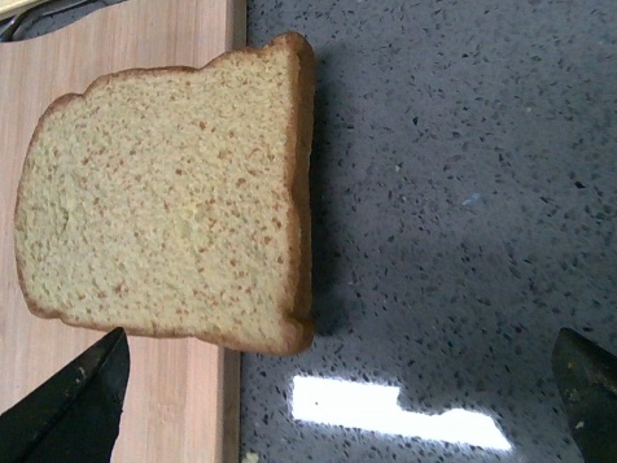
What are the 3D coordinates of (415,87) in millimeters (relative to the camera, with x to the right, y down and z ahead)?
(41, -55, 198)

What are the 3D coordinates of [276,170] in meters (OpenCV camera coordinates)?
(-0.011, -0.022, 0.182)

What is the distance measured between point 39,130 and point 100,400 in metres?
0.188

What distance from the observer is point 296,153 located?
182 mm

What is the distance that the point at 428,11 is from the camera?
0.199 m

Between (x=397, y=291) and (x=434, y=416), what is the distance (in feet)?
0.147

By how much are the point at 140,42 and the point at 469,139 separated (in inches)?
6.14

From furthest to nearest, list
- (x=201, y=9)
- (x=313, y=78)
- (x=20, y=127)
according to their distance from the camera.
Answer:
(x=20, y=127) → (x=201, y=9) → (x=313, y=78)

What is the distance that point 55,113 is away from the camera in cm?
23.0

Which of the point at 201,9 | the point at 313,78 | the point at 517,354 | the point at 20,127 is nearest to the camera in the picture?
the point at 517,354

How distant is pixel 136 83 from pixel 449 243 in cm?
14.1

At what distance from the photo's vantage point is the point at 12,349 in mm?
245

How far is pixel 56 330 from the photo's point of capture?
23.6 cm

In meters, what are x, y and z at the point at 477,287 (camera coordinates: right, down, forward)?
(0.058, 0.019, 0.180)

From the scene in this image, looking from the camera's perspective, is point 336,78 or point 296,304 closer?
point 296,304

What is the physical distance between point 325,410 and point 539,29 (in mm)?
158

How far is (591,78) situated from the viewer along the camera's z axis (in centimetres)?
17.4

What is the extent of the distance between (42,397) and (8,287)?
0.681ft

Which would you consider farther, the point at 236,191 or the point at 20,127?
the point at 20,127

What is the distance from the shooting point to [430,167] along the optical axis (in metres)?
0.191

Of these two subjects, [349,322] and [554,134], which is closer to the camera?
[554,134]

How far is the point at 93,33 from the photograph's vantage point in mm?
251

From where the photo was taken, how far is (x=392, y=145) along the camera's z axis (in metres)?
0.198
